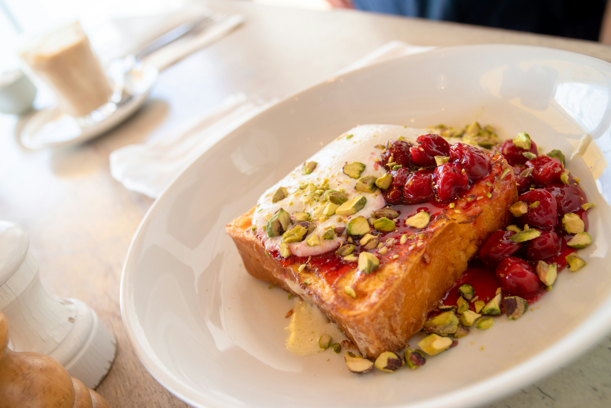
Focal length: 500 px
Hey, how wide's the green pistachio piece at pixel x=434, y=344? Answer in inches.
roughly 0.4 inches
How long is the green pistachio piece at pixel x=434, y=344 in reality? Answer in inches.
roughly 0.6 inches
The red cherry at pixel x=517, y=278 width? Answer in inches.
roughly 0.8 inches
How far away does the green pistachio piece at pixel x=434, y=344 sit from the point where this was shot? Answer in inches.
roughly 8.2 inches
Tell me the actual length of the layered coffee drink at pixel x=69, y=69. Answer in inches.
roughly 3.2 inches
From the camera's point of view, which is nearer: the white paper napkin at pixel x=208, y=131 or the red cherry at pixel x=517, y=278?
the red cherry
